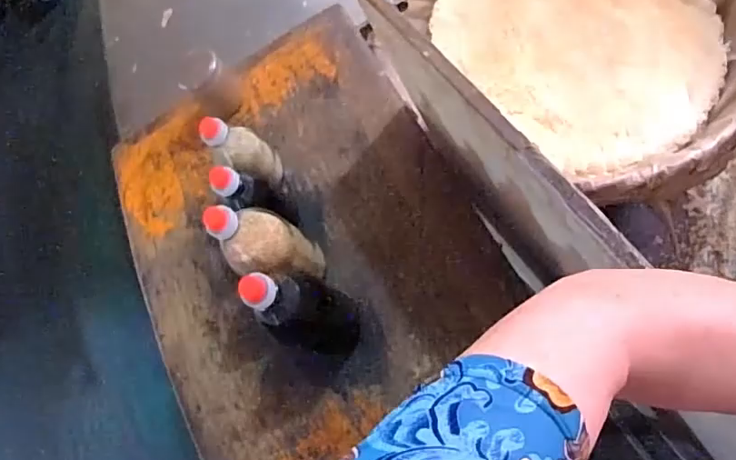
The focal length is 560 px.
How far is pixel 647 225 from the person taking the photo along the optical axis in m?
1.16

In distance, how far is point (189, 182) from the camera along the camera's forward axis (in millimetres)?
768

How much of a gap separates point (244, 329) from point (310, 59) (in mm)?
385

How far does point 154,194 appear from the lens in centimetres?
77.8

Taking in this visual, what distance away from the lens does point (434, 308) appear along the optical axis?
60.0 cm

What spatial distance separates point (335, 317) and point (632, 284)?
1.346 feet

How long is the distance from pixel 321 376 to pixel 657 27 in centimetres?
90.9

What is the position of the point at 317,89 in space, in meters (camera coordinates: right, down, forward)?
(-0.072, -0.191, 0.751)

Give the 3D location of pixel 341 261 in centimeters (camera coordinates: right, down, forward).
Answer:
(-3.1, 3.7, 65.5)

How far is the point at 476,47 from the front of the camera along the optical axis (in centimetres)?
106.0

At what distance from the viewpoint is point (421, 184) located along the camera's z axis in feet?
2.12

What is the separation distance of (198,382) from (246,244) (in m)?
0.23

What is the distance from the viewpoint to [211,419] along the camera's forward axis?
2.115 feet

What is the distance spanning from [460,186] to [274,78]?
33.3 cm

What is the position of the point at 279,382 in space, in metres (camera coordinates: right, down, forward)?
(-0.105, 0.180, 0.636)

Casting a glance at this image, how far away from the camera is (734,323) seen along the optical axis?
9.70 inches

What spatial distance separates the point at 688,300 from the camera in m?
0.26
